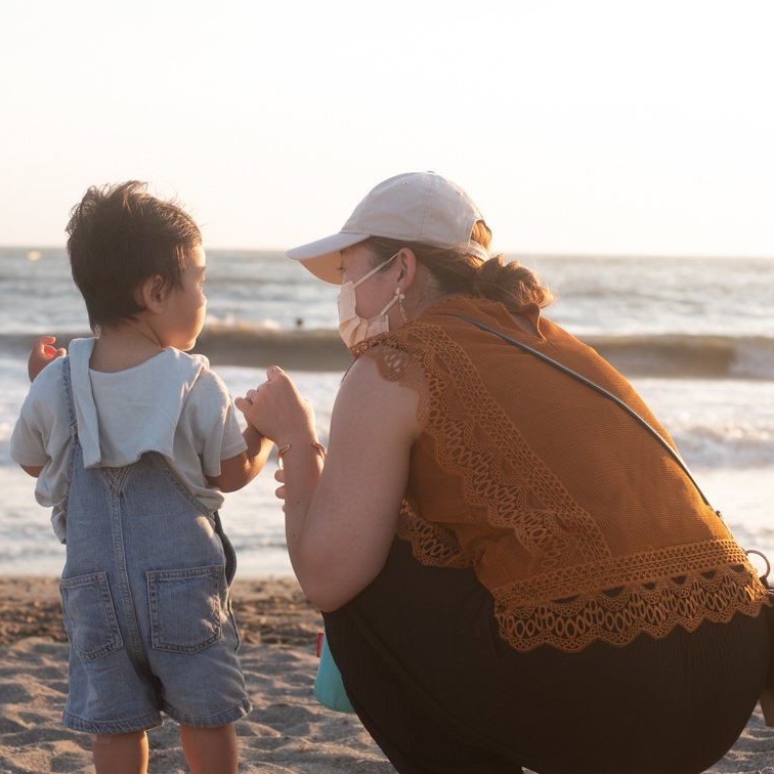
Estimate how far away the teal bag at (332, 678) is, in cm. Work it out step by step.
Endpoints: (319, 633), (348, 714)
Real span ≈ 19.5 cm
Span in pixels = √((348 − 319)² + (714 − 633)²) = 86 px
Focal length ≈ 1190 px
Distance = focal length × real span / span in pixels = 1190 × 19.5 / 86 = 269.8 cm
